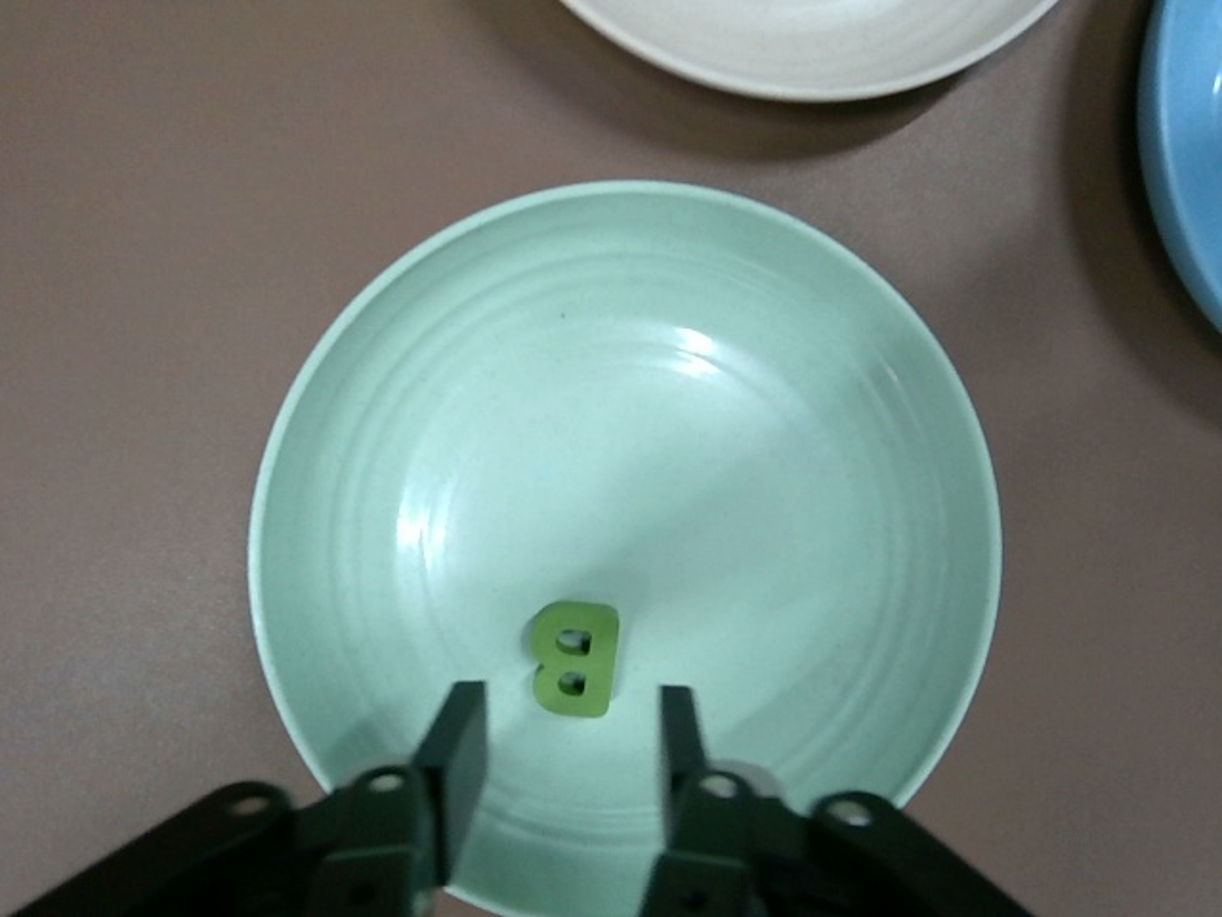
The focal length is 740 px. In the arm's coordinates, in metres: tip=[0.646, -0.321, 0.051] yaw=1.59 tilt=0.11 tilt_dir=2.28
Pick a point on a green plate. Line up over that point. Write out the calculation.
Green plate: at (346, 480)
Where the gripper would land: (567, 686)
Offset right in the image ≈ -0.059 m
Offset up in the image ≈ 0.059 m
Image right, in the arm's axes = (cos(yaw), sin(yaw)) = (cos(1.59), sin(1.59)) = (-0.019, 1.000)
Image up, in the arm's axes = (-sin(yaw), cos(yaw)) = (-1.000, -0.019)
Move = offset right × image right + offset up × image up = -0.059 × (-0.019, 1.000) + 0.059 × (-1.000, -0.019) = (-0.058, -0.060) m
New position = tip + move = (0.646, -0.321) + (-0.058, -0.060) = (0.588, -0.381) m
Length of the move = √((-0.058)² + (-0.060)²) = 0.083 m
Lined up before the move (within 0.02 m)? 0.083 ≥ 0.02, so no
